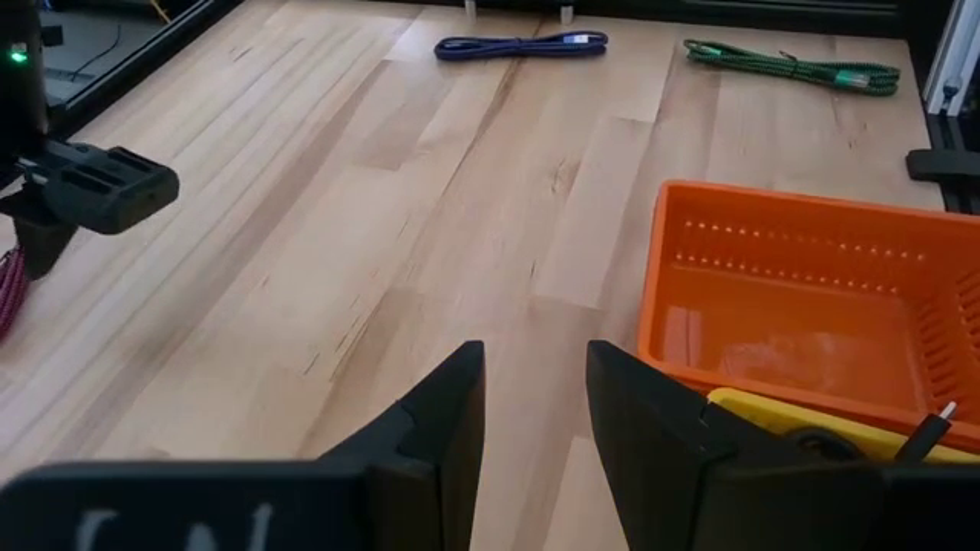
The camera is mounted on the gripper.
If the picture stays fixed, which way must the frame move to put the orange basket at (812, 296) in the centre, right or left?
Right
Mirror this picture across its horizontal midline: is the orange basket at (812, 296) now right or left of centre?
Right
